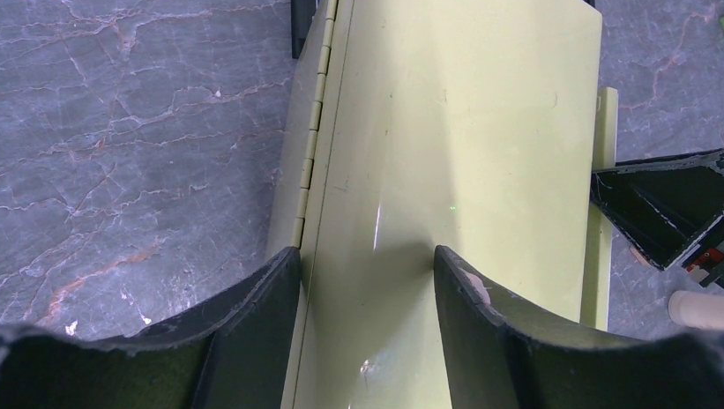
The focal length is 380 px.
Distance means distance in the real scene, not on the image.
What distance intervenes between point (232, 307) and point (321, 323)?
0.177 ft

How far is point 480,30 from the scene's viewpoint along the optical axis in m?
0.162

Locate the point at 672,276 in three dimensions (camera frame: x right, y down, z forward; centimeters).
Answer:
(39.2, 9.1, 46.8)

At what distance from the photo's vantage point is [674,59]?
1.604 feet

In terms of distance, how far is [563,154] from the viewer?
185mm

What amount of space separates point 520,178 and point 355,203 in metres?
0.082

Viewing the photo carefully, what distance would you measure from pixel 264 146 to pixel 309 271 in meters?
0.207

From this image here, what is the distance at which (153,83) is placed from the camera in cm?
30.1

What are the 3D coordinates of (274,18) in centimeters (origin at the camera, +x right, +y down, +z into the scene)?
(-7.6, -16.1, 33.2)

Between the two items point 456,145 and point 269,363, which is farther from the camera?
point 456,145

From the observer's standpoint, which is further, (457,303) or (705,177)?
(705,177)

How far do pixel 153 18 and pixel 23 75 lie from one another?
98mm

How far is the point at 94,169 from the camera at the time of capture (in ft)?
0.937

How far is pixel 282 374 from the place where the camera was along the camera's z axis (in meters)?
0.117

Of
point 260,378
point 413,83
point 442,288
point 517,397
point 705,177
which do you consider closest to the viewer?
point 517,397

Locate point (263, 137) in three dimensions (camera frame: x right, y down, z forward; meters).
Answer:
(-0.083, -0.056, 0.324)

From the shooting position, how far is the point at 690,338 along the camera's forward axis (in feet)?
0.109

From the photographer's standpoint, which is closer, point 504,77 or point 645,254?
point 504,77

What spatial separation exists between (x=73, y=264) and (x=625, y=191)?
379 millimetres

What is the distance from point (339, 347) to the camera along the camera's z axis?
0.441ft

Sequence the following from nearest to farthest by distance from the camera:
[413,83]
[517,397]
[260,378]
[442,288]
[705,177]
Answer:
[517,397] → [260,378] → [442,288] → [413,83] → [705,177]

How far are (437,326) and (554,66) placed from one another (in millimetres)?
136

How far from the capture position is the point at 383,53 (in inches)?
5.67
